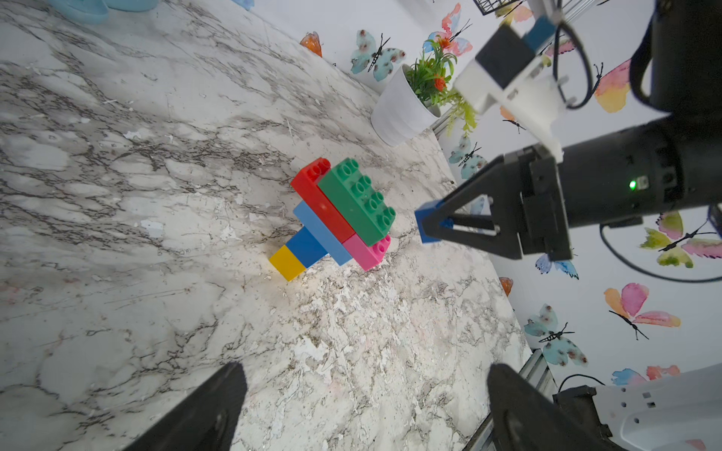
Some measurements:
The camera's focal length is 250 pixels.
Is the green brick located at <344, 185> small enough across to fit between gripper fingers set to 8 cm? Yes.
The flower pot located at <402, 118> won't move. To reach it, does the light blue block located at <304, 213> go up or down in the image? up
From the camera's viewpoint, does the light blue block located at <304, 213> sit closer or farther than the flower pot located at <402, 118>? closer
